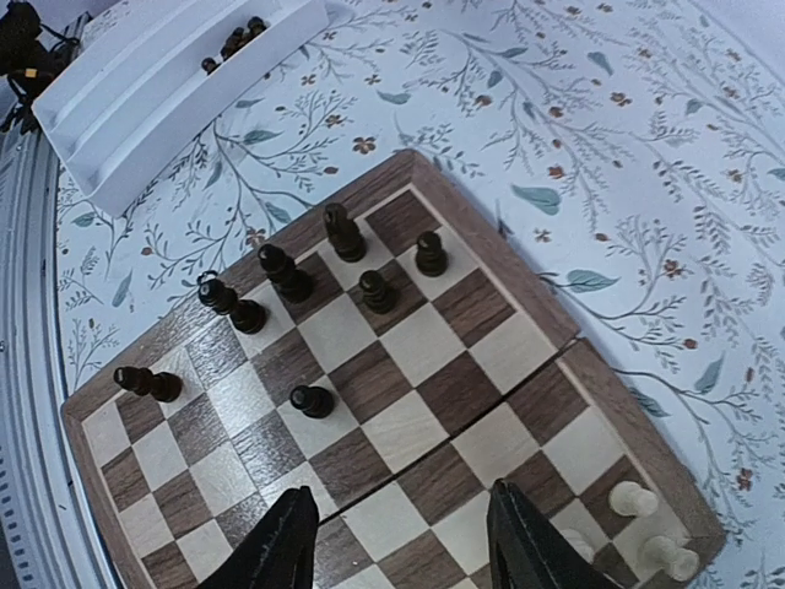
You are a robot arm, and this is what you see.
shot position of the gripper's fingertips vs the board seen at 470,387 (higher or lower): lower
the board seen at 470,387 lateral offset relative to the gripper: 34 millimetres to the right
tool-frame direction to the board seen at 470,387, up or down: down
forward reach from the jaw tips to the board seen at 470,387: 87 millimetres
